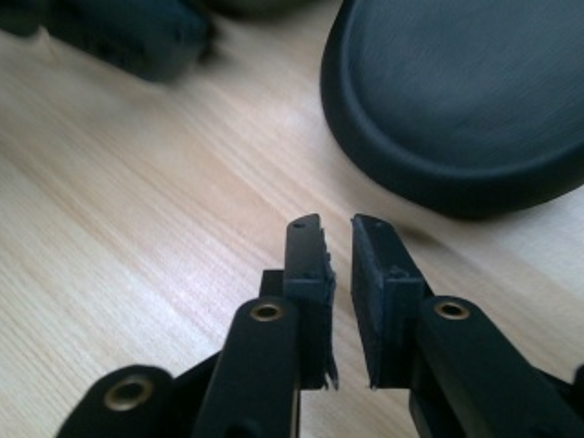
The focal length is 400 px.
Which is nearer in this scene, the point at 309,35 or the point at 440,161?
the point at 440,161

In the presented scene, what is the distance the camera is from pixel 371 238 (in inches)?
3.27

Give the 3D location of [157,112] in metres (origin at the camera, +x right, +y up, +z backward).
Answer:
(-0.050, 0.040, -0.150)

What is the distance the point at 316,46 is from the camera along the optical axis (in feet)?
0.461

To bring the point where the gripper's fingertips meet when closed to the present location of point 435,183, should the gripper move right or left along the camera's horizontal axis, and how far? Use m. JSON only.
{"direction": "right", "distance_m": 0.027}

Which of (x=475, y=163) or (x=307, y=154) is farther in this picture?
(x=307, y=154)

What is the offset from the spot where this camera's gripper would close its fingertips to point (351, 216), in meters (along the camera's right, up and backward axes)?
(0.007, 0.007, -0.015)

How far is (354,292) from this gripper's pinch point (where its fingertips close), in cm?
2.1

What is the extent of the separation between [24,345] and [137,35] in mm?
115

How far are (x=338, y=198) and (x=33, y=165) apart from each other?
0.400ft

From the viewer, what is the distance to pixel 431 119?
0.112 metres

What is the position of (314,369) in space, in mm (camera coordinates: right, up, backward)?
(4, -28, -72)

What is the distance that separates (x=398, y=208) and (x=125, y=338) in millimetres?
101

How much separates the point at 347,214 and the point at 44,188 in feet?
0.385

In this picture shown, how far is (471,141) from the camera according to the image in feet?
0.354

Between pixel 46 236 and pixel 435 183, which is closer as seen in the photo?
pixel 435 183

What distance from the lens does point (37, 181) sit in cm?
15.7

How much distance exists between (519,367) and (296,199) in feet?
0.290

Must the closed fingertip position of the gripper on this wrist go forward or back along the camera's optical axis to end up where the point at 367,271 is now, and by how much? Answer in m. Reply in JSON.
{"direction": "back", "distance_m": 0.033}

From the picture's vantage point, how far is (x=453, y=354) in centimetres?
5.7

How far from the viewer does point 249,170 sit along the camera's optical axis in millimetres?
138

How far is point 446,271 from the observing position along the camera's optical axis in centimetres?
11.7

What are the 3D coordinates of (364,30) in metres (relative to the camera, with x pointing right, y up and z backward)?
(0.022, 0.057, -0.118)

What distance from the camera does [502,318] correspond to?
0.366 ft

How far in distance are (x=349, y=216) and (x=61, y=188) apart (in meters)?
0.111
